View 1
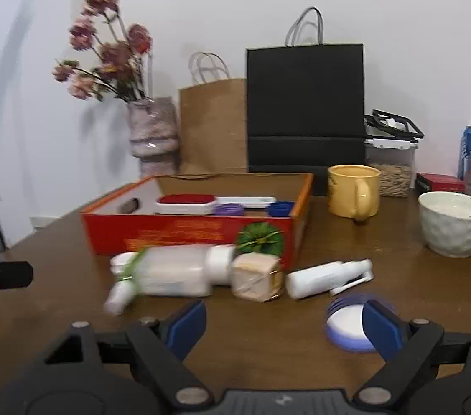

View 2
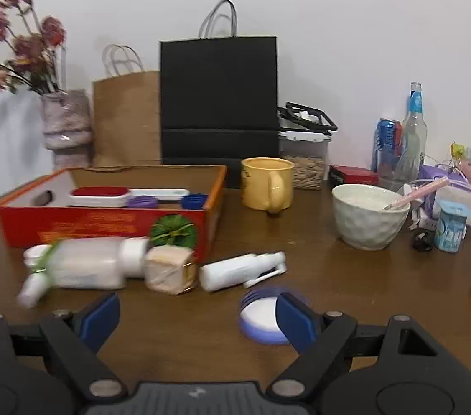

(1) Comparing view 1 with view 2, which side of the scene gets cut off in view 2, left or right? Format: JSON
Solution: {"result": "left"}
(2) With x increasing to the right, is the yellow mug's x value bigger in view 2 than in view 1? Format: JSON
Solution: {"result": "no"}
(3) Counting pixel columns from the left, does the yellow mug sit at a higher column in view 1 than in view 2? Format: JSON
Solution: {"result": "yes"}
